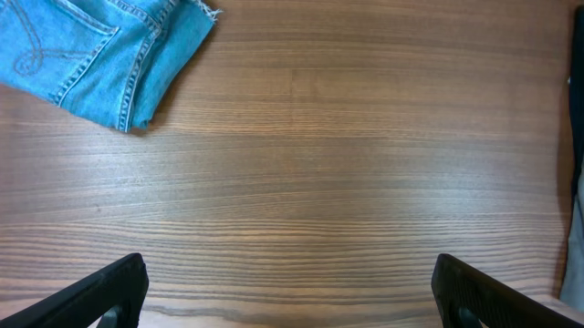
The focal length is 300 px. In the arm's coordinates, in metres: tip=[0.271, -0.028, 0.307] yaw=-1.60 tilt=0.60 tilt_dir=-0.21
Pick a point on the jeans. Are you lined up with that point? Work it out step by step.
Jeans: at (96, 54)
Spot straight below the gripper: (263, 220)
Offset right in the image ≈ -0.199 m
Offset up in the image ≈ 0.191 m
Image right, in the arm's axes = (cos(yaw), sin(yaw)) = (cos(-1.60), sin(-1.60)) = (-0.029, -1.000)
Image up, in the arm's axes = (-sin(yaw), cos(yaw)) = (1.000, -0.029)
Move = offset right * image right + offset up * image up = -0.199 * (-0.029, -1.000) + 0.191 * (1.000, -0.029) = (0.197, 0.193) m
Goal = tip + move = (0.271, -0.028) + (0.197, 0.193) = (0.468, 0.165) m
Length of the move = sqrt(0.197^2 + 0.193^2) = 0.276 m
Lined up (within 0.02 m)? 0.276 >= 0.02, so no
